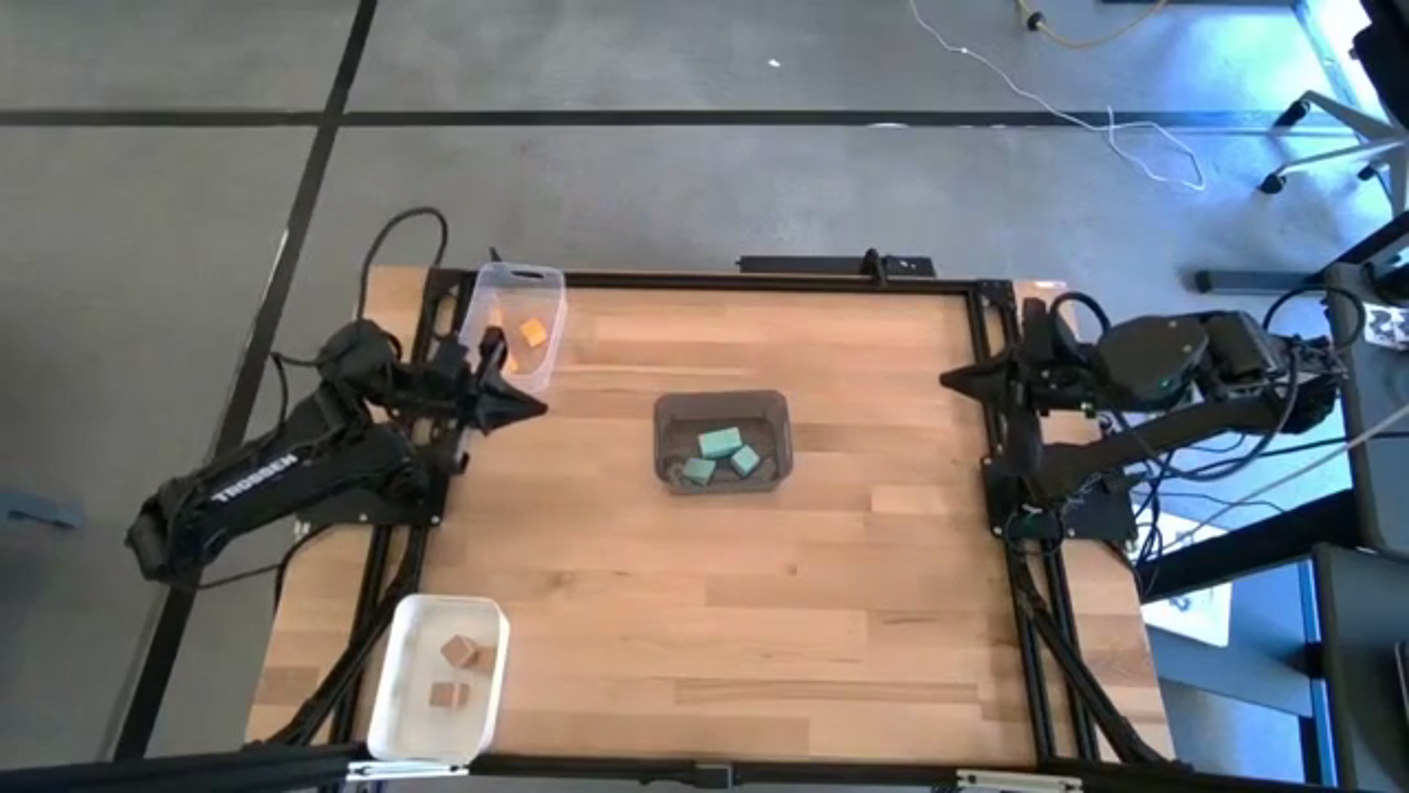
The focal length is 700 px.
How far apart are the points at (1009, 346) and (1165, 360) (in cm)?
15.9
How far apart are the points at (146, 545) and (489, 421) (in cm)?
39.9
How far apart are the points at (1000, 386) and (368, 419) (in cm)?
67.9
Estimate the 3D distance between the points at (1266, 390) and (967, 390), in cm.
35.9
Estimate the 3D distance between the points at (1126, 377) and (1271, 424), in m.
0.35
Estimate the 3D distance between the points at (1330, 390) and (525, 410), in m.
0.86
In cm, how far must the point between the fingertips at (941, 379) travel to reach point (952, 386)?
1.5
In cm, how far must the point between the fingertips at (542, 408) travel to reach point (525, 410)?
2.0
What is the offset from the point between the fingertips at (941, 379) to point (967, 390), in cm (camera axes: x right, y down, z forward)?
2.1, 1.2, -2.0
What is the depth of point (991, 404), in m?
0.72
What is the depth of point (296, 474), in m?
0.88
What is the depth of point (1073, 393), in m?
0.66
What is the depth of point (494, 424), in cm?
82.7
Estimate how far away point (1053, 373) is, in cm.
61.4
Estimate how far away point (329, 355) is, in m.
0.74
